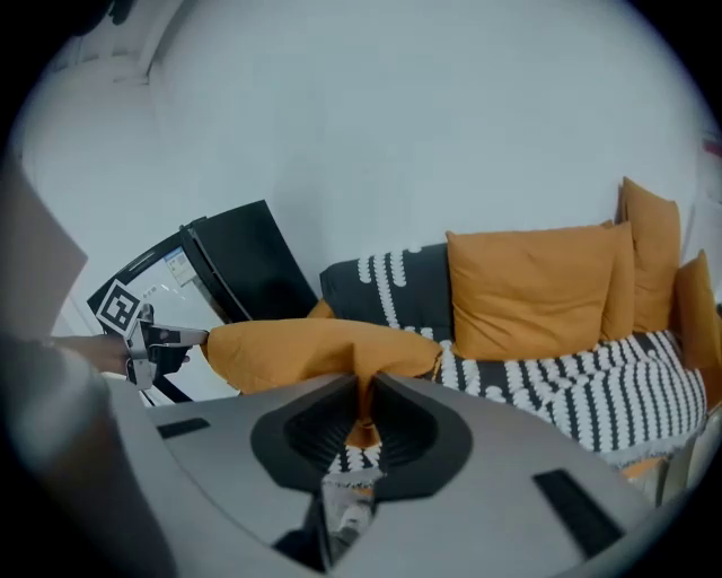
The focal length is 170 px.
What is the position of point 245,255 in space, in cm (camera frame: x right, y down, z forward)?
(-46.0, -12.7, 58.7)

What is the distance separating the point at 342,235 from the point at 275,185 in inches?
14.39

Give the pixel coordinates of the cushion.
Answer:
(304,344)

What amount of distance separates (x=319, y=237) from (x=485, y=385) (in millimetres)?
780

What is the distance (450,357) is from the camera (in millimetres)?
492

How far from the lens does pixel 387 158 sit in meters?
0.449

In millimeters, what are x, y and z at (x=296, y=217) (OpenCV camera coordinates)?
(-286, -306, 678)

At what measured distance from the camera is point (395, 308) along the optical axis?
0.640 metres

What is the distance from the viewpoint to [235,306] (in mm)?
547

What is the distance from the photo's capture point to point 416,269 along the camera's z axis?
1.834ft

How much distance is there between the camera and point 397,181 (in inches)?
18.96

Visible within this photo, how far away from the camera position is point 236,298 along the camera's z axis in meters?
0.547

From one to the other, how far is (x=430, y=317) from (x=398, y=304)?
12.7 cm

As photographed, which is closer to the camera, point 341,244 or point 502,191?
point 502,191

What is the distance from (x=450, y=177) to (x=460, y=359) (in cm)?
55.7

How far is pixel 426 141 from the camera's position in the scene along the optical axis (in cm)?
38.5

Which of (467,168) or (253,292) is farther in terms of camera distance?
(253,292)

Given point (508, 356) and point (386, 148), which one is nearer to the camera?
point (508, 356)
